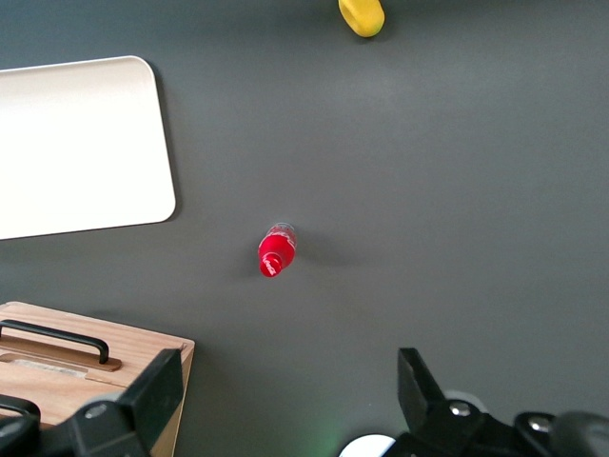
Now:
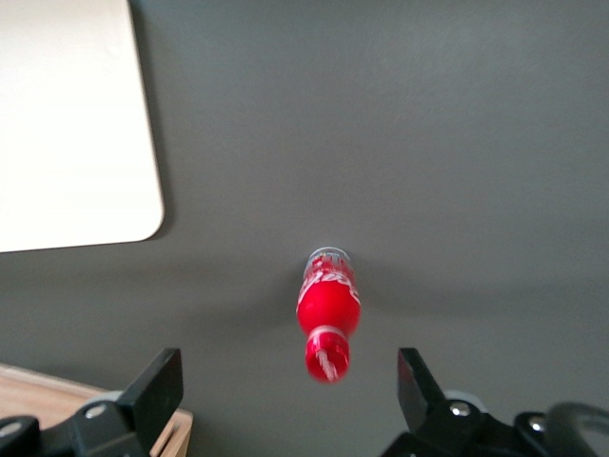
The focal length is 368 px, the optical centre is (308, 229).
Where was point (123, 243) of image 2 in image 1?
[149, 224]
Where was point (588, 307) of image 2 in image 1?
[445, 257]
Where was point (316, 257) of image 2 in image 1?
[272, 227]
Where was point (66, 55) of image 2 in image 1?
[115, 107]
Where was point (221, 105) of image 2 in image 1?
[211, 136]
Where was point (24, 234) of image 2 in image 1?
[83, 220]
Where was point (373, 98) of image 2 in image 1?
[304, 131]
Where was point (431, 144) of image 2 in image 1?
[341, 157]
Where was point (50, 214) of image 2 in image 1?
[101, 206]
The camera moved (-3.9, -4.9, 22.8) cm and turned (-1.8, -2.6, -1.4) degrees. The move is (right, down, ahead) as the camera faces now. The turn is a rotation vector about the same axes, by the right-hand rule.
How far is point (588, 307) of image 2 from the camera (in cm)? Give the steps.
Same point in image 1: (445, 257)
Lens distortion: small
Corrected for the turn = (445, 257) rotated by (1.8, 2.6, 1.4) degrees = (463, 249)
Parallax in x = 463 − 588 = -125 px
Pixels from centre = 463 − 308 = 155 px
Depth = (focal length × move right − pixels from centre × move ahead) / parallax = (368 × (-3.9) − 155 × 22.8) / (-125) = (-1435.2 − 3534) / (-125) = -4969.2 / (-125) = 39.8 cm
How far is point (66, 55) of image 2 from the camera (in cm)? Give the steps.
Same point in image 1: (115, 107)
Lens distortion: small
Corrected for the turn = (115, 107) rotated by (1.8, 2.6, 1.4) degrees = (137, 92)
Parallax in x = 137 − 66 = 71 px
Pixels from centre = 137 − 308 = -171 px
Depth = (focal length × move right − pixels from centre × move ahead) / parallax = (368 × (-3.9) − (-171) × 22.8) / 71 = (-1435.2 − (-3898.8)) / 71 = 2463.6 / 71 = 34.7 cm
